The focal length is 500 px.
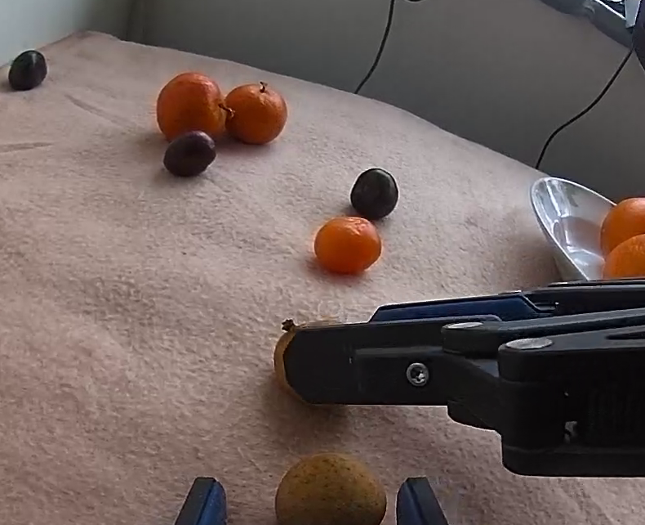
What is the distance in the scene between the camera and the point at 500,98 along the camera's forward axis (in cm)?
52.9

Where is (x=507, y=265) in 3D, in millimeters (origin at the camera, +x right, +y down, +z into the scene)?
(102, -1, 267)

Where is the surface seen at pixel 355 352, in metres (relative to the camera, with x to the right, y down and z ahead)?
(0.007, 0.020, 0.109)

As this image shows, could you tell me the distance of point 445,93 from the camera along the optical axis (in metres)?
0.530

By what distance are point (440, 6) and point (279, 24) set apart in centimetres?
16.9

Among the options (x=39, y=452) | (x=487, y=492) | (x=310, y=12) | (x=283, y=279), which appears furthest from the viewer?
(x=310, y=12)

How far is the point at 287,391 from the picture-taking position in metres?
0.149

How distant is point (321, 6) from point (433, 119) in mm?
177

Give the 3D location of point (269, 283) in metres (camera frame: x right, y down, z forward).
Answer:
(-0.020, 0.008, 0.186)

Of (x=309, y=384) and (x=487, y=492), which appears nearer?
(x=309, y=384)

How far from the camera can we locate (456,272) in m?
0.242

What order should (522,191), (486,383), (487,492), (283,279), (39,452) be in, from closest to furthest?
(486,383)
(39,452)
(487,492)
(283,279)
(522,191)

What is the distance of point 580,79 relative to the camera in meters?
0.508

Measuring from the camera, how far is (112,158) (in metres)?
0.230

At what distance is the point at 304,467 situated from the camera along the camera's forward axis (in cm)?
11.3

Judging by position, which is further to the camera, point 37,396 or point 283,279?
point 283,279

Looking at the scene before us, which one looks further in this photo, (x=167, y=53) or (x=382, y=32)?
(x=382, y=32)

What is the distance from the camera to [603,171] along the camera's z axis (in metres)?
0.570

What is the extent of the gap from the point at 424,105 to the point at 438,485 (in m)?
0.478

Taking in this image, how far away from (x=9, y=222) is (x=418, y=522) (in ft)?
0.587

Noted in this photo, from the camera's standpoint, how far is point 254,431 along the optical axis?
5.33 inches

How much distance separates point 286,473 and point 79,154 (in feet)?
0.622

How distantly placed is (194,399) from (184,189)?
4.52 inches
